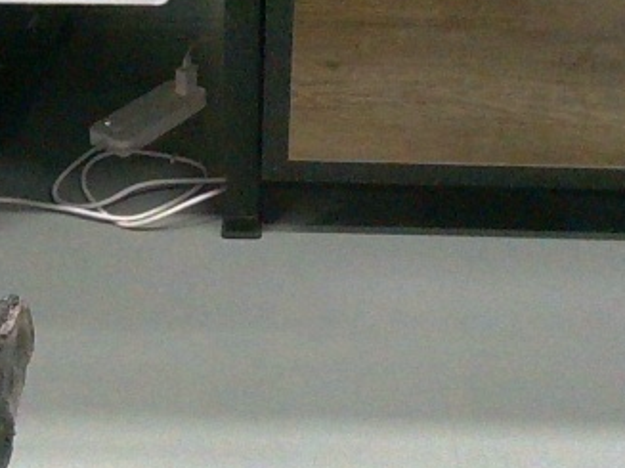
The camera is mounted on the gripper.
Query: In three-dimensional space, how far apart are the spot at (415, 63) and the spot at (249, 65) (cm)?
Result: 19 centimeters
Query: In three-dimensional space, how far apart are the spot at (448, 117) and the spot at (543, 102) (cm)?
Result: 11 centimeters
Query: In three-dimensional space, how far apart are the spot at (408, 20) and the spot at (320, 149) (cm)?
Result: 20 centimeters
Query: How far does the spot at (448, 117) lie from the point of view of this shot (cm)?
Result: 92 centimeters
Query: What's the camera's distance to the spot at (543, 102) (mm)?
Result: 912 millimeters
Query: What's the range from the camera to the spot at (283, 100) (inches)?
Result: 35 inches
